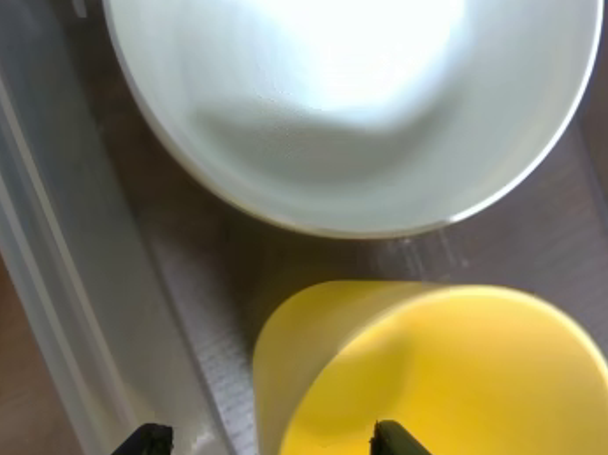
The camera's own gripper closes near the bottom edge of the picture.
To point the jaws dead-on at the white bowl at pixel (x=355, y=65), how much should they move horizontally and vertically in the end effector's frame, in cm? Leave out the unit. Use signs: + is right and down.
[+3.3, -4.5]
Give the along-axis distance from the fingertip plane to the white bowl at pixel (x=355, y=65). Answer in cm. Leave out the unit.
12.2
